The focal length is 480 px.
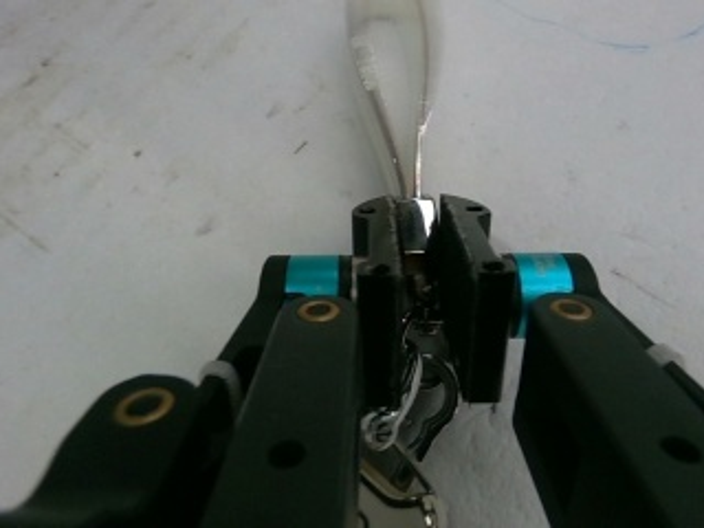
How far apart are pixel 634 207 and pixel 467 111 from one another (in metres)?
0.05

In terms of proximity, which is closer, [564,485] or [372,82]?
[564,485]

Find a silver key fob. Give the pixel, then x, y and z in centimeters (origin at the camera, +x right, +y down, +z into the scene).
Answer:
(408, 423), at (1.0, 2.9, 8.5)

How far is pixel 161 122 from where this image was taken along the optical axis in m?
0.14

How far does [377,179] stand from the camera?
0.12 metres

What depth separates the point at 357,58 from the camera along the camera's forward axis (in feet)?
0.45

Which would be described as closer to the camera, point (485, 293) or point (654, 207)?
point (485, 293)

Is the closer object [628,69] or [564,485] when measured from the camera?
[564,485]

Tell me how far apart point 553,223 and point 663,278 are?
0.03 meters

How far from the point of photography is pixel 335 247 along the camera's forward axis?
4.56 inches

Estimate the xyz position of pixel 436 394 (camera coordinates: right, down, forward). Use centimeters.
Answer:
(1.5, 2.4, 8.6)

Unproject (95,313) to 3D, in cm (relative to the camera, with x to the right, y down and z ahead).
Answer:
(-6.0, 1.2, 11.4)

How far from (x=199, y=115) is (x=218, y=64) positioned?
0.02 metres

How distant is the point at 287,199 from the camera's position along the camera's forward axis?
0.12m

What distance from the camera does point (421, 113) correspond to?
12.9 centimetres

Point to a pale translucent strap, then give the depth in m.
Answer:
(390, 75), 0.135 m

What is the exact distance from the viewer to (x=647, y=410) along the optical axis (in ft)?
0.16

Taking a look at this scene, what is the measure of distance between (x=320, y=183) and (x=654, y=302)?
84 millimetres

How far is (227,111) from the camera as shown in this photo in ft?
0.44
